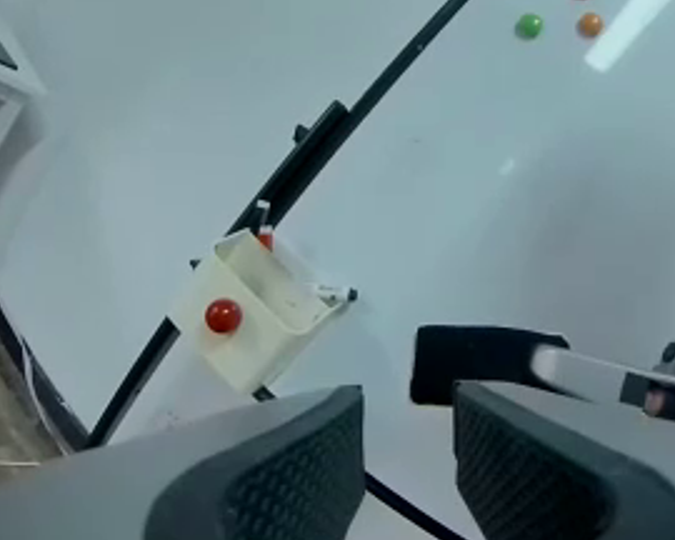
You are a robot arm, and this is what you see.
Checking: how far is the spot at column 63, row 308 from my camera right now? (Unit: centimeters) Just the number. 52.3
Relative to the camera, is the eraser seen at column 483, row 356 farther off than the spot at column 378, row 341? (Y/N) N
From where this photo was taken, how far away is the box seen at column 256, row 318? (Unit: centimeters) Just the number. 34.3
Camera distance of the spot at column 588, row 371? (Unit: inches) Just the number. 8.0
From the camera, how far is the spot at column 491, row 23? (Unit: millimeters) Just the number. 370
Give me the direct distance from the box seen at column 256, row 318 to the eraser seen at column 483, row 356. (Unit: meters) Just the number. 0.197
